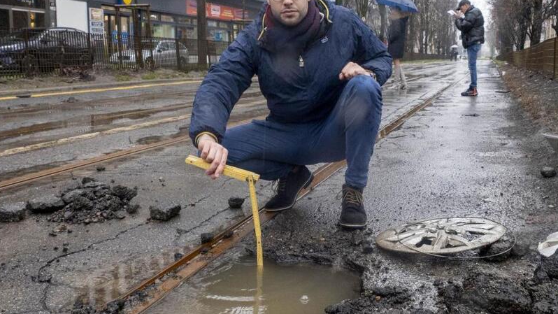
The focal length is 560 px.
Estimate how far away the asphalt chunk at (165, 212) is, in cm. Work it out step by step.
Edges: (149, 211), (181, 209)
Actual size ~ 19.9 cm
Apparent size = sqrt((181 - 149)**2 + (211 - 209)**2) = 32 px
Distance = focal length * actual size / apparent size = 560 * 19.9 / 32 = 348.2 cm
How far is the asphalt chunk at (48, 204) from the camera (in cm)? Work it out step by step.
Edges: (27, 207), (64, 201)
Actual size ~ 23.5 cm
Apparent size = sqrt((64 - 27)**2 + (207 - 201)**2) = 37 px
Distance = focal length * actual size / apparent size = 560 * 23.5 / 37 = 355.7 cm
